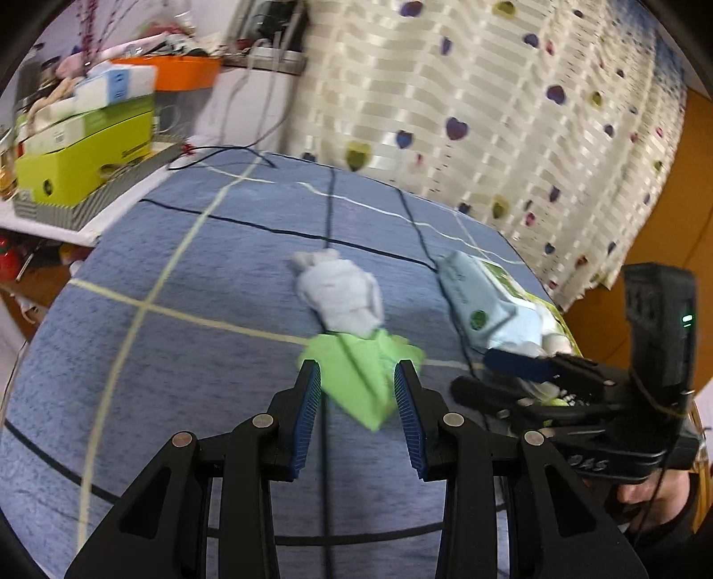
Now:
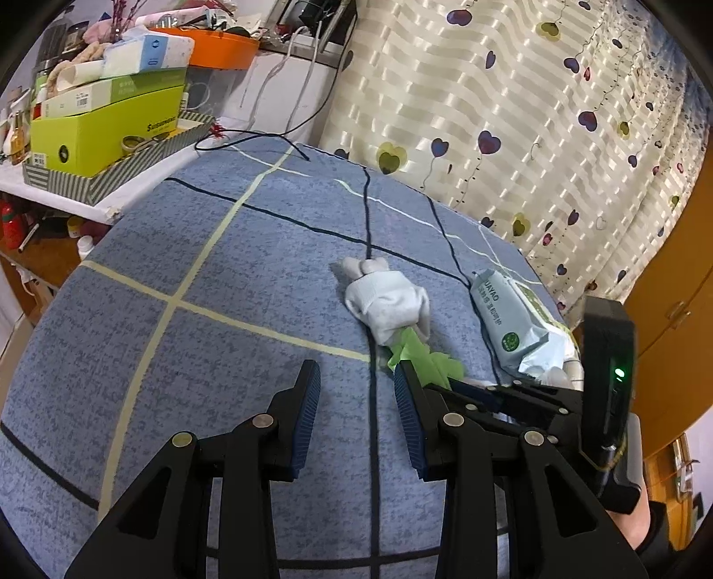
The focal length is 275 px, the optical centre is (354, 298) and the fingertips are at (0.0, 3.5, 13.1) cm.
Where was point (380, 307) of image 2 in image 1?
[325, 294]
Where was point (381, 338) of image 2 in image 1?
[328, 323]
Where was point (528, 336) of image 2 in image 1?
[495, 312]
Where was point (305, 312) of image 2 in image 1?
[259, 306]
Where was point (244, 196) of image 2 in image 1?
[210, 208]
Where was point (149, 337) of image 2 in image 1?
[124, 337]
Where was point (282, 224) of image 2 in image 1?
[243, 229]
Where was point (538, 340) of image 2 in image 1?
[507, 316]
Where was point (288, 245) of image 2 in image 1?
[247, 247]
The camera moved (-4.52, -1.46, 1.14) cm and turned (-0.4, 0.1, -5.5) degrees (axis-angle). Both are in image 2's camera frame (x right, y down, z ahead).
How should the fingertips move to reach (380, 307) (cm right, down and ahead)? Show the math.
In image 1: (325, 294)
Lens distortion: small
Without the rotation = (325, 294) rotated by (0.4, -0.1, 5.5) degrees = (325, 289)
Shift in x = 325 - 380 = -55 px
Pixels from centre = 325 - 354 = -29 px
Depth = (focal length · move right - pixels from centre · move ahead) / shift = (275 · (-4.52) - (-29) · 1.14) / (-55) = (-1243 - (-33.06)) / (-55) = -1209.94 / (-55) = 22.0 cm
Right of the camera = (x - centre x) · depth / focal length = (380 - 354) · 22.0 / 275 = 2.1 cm
Down from the camera = (y - centre y) · depth / focal length = (307 - 298) · 22.0 / 275 = 0.7 cm
From the fingertips = (right, down, depth) - fingertips = (2.1, 0.7, 22.0) - (0.0, 3.5, 13.1) = (2.1, -2.8, 8.9) cm
Between the fingers? no
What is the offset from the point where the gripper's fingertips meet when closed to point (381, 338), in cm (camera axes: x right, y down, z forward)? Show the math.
In image 1: (328, 323)
Lens distortion: small
Without the rotation = (328, 323) rotated by (0.4, -0.1, 5.5) degrees = (325, 318)
Shift in x = 325 - 381 = -56 px
Pixels from centre = 325 - 354 = -29 px
Depth = (focal length · move right - pixels from centre · move ahead) / shift = (275 · (-4.52) - (-29) · 1.14) / (-56) = (-1243 - (-33.06)) / (-56) = -1209.94 / (-56) = 21.6 cm
Right of the camera = (x - centre x) · depth / focal length = (381 - 354) · 21.6 / 275 = 2.1 cm
Down from the camera = (y - centre y) · depth / focal length = (338 - 298) · 21.6 / 275 = 3.1 cm
From the fingertips = (right, down, depth) - fingertips = (2.1, 3.1, 21.6) - (0.0, 3.5, 13.1) = (2.1, -0.4, 8.5) cm
Between the fingers? no
